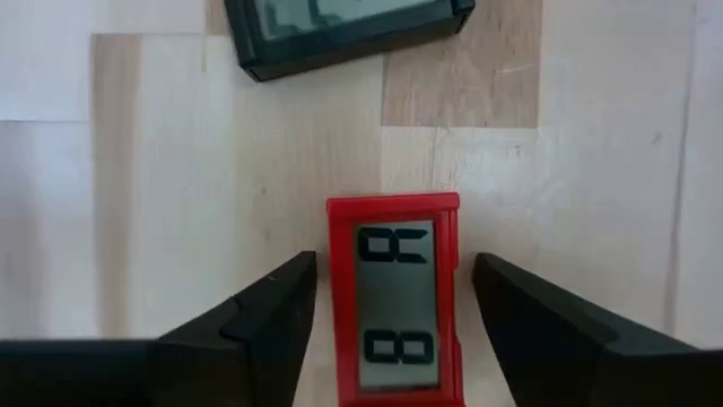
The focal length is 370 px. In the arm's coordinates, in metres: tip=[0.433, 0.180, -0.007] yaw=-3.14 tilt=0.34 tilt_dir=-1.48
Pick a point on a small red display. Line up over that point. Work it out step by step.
Small red display: at (393, 296)
Going straight down, the gripper lands at: (396, 266)
Gap right in the image ≈ -0.001 m
Gap up in the image ≈ -0.005 m
Image right, in the arm's axes = (cos(yaw), sin(yaw)) = (cos(-3.14), sin(-3.14)) = (-1.000, -0.002)
Image up, in the arm's axes = (-sin(yaw), cos(yaw)) = (0.002, -1.000)
Move = gap right · image right + gap up · image up = -0.001 · (-1.000, -0.002) + (-0.005) · (0.002, -1.000) = (0.001, 0.005) m
New position = tip + move = (0.433, 0.180) + (0.001, 0.005) = (0.434, 0.185) m
Length of the move = √(0.001² + 0.005²) = 0.005 m
Lined up to begin with (within 0.02 m)? 0.005 < 0.02, so yes
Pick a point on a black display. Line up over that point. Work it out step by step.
Black display: at (338, 26)
Going straight down, the gripper lands at: (396, 266)
Gap right in the image ≈ -0.016 m
Gap up in the image ≈ 0.065 m
Image right, in the arm's axes = (cos(yaw), sin(yaw)) = (cos(-3.14), sin(-3.14)) = (-1.000, -0.002)
Image up, in the arm's axes = (-sin(yaw), cos(yaw)) = (0.002, -1.000)
Move = gap right · image right + gap up · image up = -0.016 · (-1.000, -0.002) + 0.065 · (0.002, -1.000) = (0.016, -0.065) m
New position = tip + move = (0.433, 0.180) + (0.016, -0.065) = (0.449, 0.115) m
Length of the move = √(0.016² + (-0.065)²) = 0.067 m
Lined up to begin with (within 0.02 m)? 0.067 ≥ 0.02, so no
